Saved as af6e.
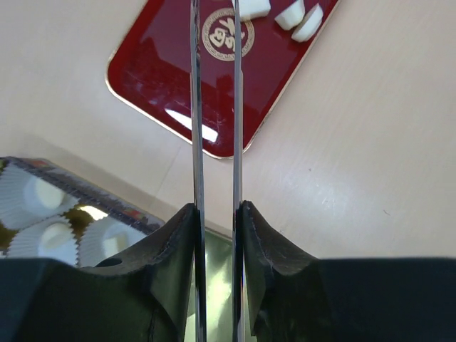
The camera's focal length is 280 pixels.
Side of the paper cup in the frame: left.
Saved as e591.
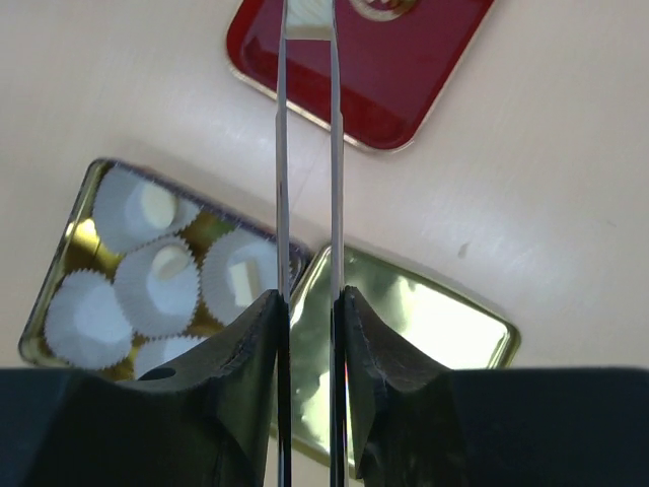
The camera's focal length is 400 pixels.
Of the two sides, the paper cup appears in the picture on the left.
